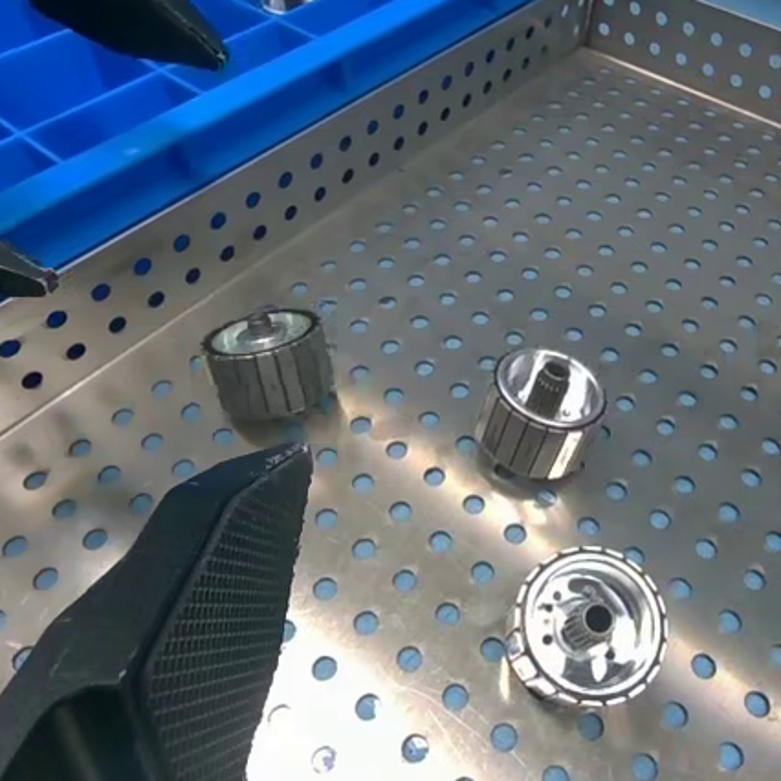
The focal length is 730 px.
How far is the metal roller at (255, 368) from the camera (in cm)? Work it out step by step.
Real size ≈ 3.8 cm
Edges: (214, 382), (328, 346)
Size in pixels = sqrt((328 - 214)^2 + (382 - 346)^2) = 120 px
Distance from the camera = focal length * real size / size in pixels = 730 * 3.8 / 120 = 23.1 cm
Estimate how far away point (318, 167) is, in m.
0.30
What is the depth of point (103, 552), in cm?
21.3
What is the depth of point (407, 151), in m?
0.34
